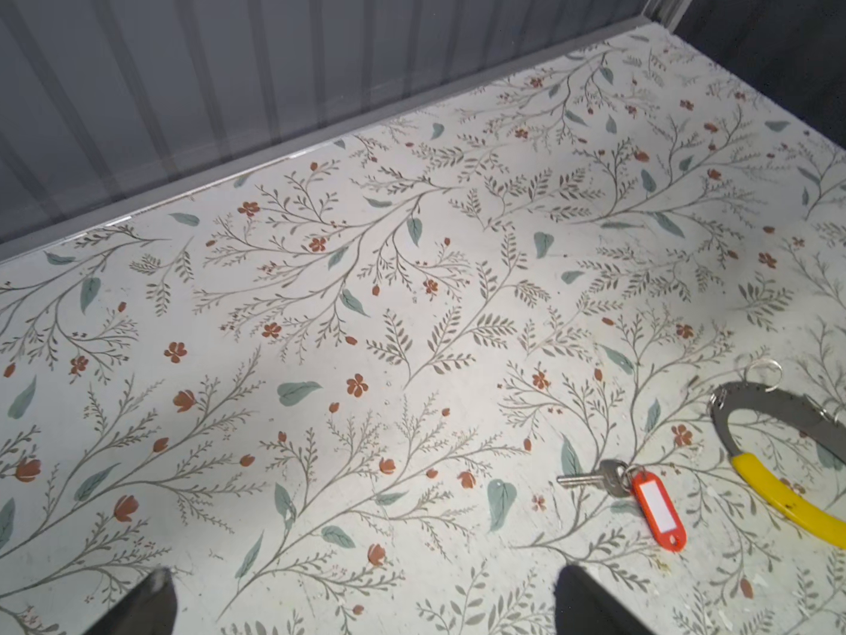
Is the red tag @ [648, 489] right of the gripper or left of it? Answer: right
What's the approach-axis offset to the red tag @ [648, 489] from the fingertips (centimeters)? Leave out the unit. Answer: 14.5
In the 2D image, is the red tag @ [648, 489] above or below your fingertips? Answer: above
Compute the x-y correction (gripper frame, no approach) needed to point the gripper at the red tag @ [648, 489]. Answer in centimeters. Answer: right by 19.7, down by 11.0
